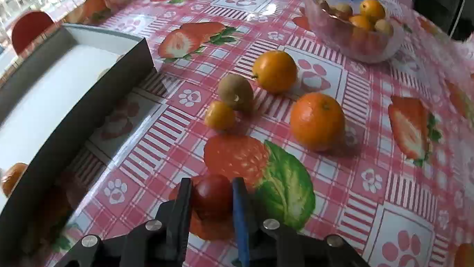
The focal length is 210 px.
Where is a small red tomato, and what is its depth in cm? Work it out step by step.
Pixel: (213, 194)
Edges: (212, 174), (212, 219)
Span in the image = 219 - 174 = 45 px
Actual span ~ 2.5 cm
Distance from the camera = focal length * actual span / span in the image = 210 * 2.5 / 45 = 11.7 cm
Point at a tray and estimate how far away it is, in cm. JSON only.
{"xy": [53, 101], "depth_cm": 19.4}
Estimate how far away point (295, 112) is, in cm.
12.9
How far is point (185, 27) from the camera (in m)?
0.240
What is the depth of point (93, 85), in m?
0.146
